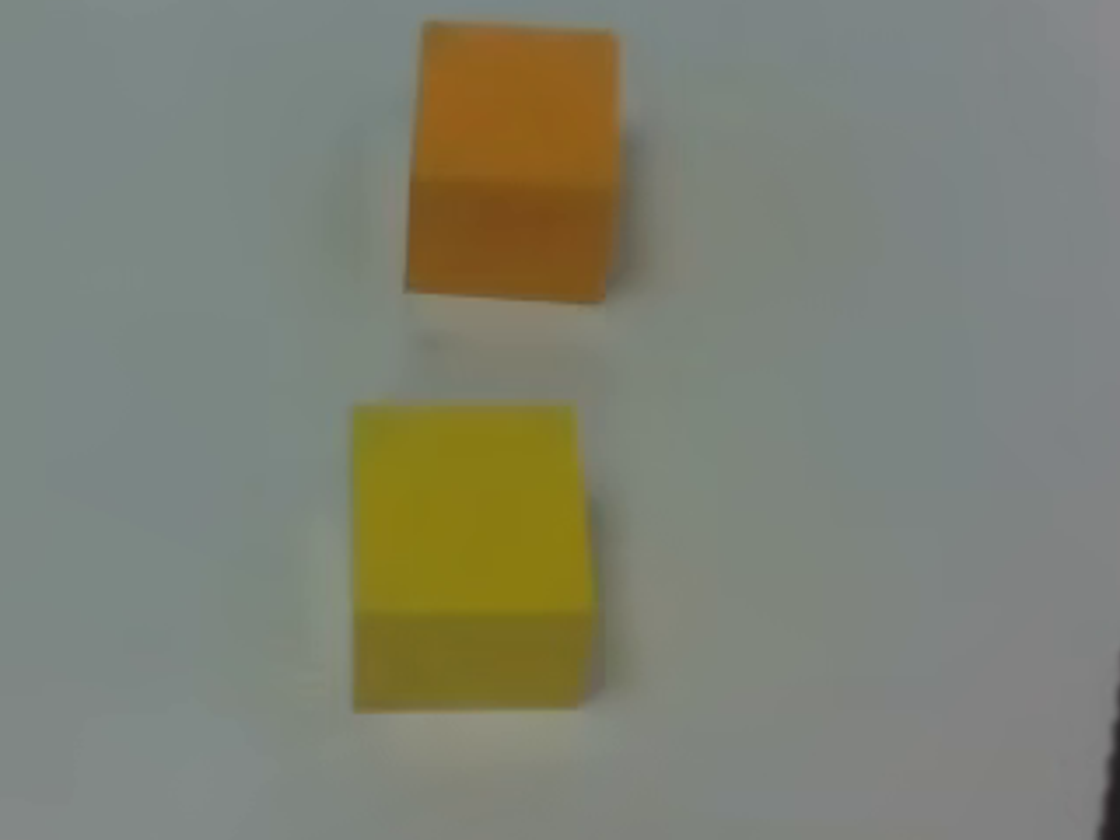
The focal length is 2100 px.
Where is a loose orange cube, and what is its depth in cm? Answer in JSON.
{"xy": [512, 162], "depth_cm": 40.2}
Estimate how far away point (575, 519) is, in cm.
35.8
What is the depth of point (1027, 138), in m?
0.443
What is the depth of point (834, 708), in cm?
36.7
